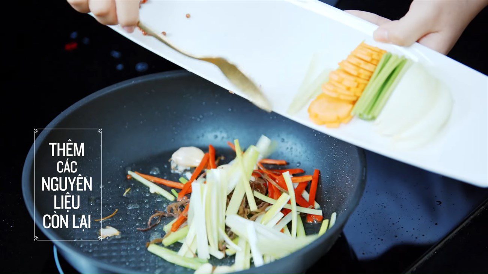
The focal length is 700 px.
3D distance between the white leek strip @ (x=211, y=208) and the green vegetable strip @ (x=246, y=176)	0.047 m.
the green vegetable strip @ (x=246, y=176) camera range	0.606 m.
the white leek strip @ (x=211, y=208) span	0.065 m.
